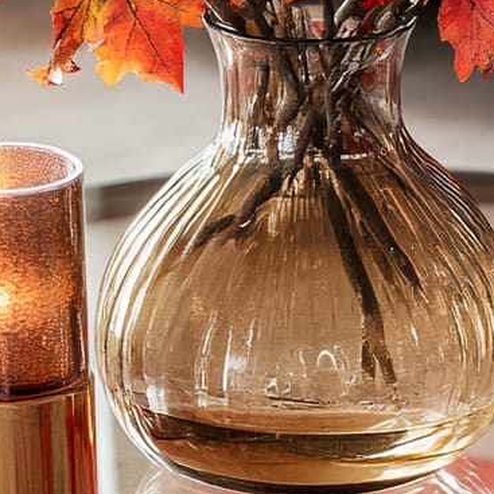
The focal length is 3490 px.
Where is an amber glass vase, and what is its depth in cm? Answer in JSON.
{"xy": [308, 287], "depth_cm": 144.5}
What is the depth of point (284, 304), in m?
1.45
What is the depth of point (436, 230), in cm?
147.3
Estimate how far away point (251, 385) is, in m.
1.45
